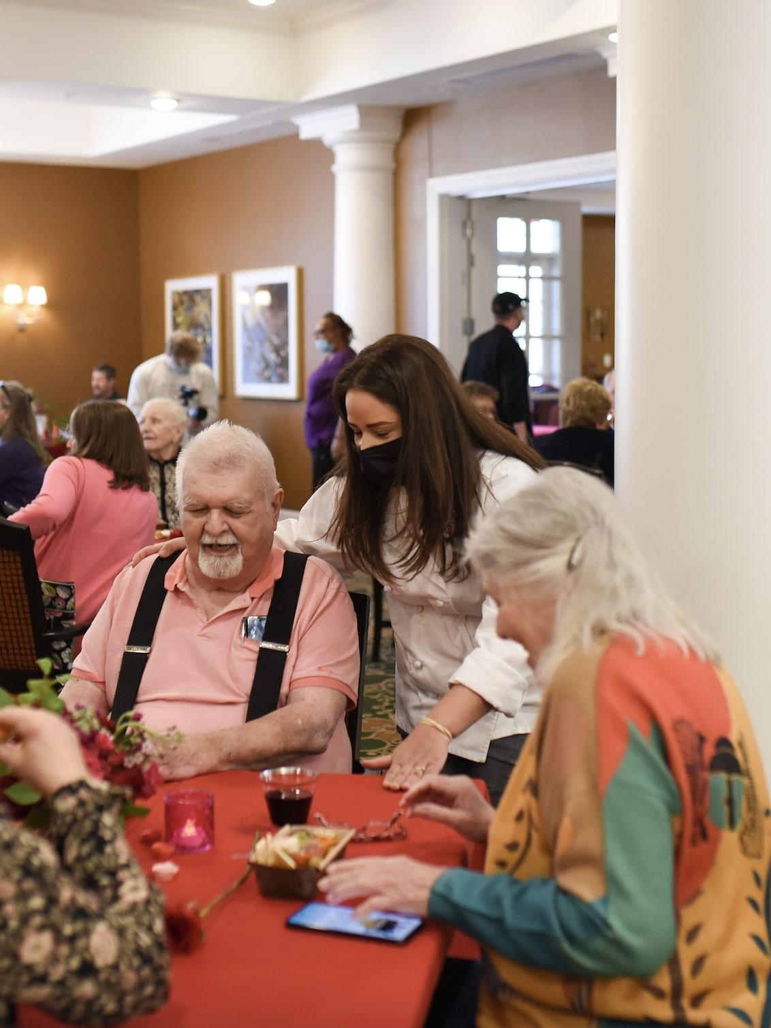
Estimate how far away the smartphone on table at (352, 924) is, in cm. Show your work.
Opposite edges: (295, 913), (417, 932)
True size: about 15.9 cm
Size in pixels = sqrt((417 - 295)^2 + (932 - 913)^2) = 123 px
Focal length: about 1240 px
Depth = focal length * true size / size in pixels = 1240 * 15.9 / 123 = 160.3 cm
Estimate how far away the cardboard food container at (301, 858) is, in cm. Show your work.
Opposite edges: (249, 853), (343, 853)
True size: about 12.8 cm
Size in pixels = 343 - 249 = 94 px
Depth = focal length * true size / size in pixels = 1240 * 12.8 / 94 = 168.9 cm
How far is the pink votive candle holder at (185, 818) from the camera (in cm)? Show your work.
Opposite edges: (187, 790), (187, 853)
True size: about 9.7 cm
Size in pixels = 853 - 790 = 63 px
Depth = focal length * true size / size in pixels = 1240 * 9.7 / 63 = 190.9 cm
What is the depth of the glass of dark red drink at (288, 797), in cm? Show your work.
Opposite edges: (288, 766), (288, 825)
True size: about 9.3 cm
Size in pixels = 825 - 766 = 59 px
Depth = focal length * true size / size in pixels = 1240 * 9.3 / 59 = 195.5 cm
